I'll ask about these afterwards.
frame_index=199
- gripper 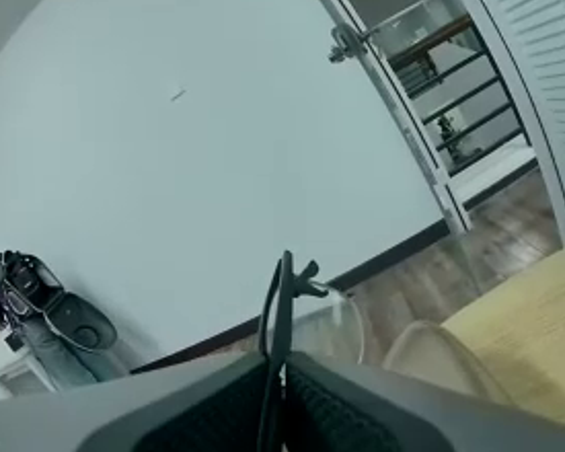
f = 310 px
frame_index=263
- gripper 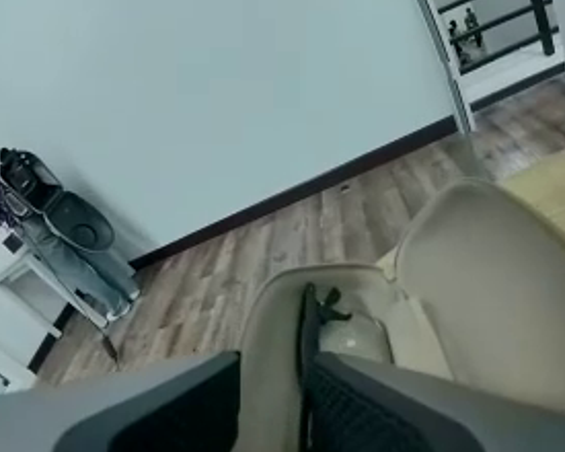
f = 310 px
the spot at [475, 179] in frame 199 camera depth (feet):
5.4
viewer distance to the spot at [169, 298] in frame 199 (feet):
6.0
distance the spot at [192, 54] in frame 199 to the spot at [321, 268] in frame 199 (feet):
4.3
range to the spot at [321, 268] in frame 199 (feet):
5.4
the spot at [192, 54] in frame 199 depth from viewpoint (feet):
4.5
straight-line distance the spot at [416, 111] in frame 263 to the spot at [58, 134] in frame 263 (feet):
6.8
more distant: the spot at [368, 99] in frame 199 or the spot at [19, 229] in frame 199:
spot at [19, 229] in frame 199
